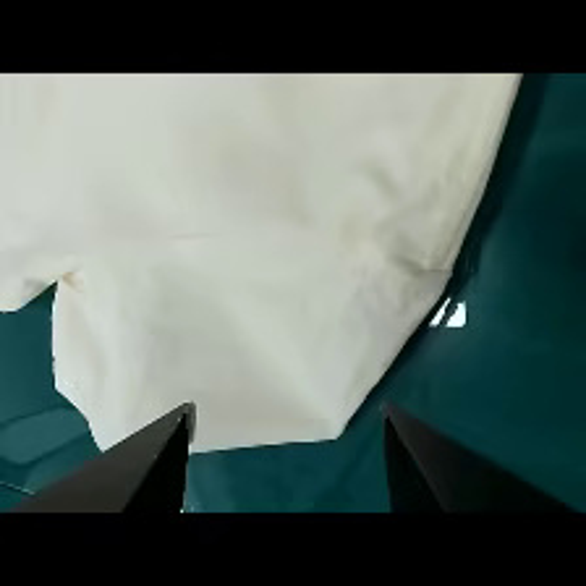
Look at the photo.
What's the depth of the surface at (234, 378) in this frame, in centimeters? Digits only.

28.8

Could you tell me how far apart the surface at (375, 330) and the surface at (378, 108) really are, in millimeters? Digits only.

83

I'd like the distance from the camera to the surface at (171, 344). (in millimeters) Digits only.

304

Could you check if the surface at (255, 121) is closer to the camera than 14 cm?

No

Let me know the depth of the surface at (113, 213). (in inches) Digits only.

11.9

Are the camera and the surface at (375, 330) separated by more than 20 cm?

Yes

